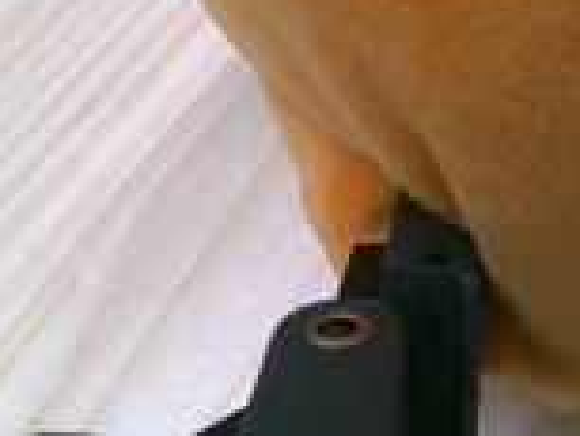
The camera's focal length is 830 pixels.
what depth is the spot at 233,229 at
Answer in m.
about 0.153 m
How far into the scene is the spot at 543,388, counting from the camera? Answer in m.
about 0.089 m
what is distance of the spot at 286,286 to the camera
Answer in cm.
about 14.3 cm
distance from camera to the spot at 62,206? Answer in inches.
about 6.7 in
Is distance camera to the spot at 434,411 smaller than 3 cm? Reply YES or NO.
NO
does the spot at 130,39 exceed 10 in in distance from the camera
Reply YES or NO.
NO
